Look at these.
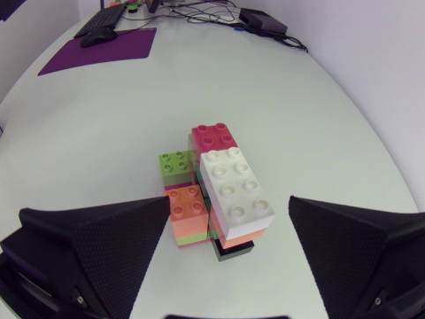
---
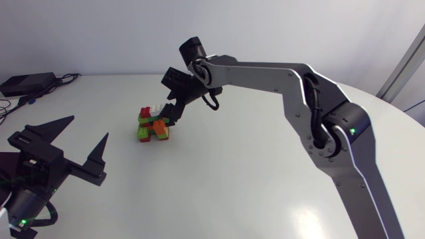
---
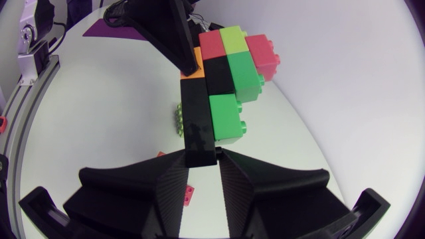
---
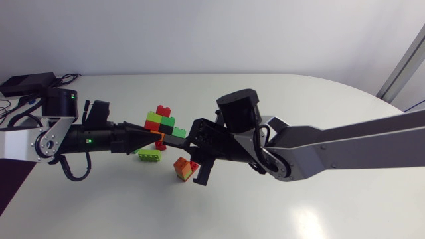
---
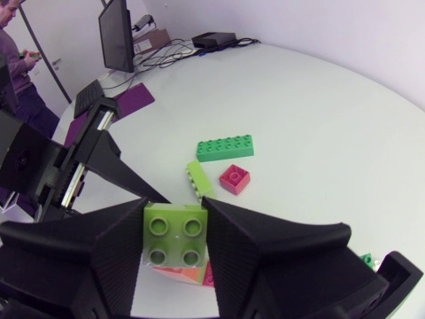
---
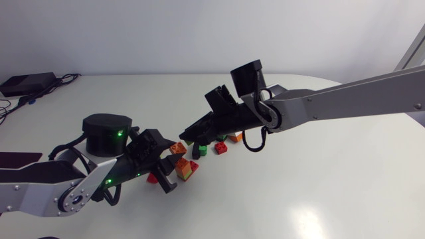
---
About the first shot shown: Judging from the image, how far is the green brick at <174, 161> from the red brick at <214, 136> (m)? 0.074
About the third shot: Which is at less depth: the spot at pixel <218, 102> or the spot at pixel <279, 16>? spot at pixel <218, 102>
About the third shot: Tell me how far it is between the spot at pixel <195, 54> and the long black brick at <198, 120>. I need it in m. 0.066
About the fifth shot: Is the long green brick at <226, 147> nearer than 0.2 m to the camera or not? no
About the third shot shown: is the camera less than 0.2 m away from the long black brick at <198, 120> yes
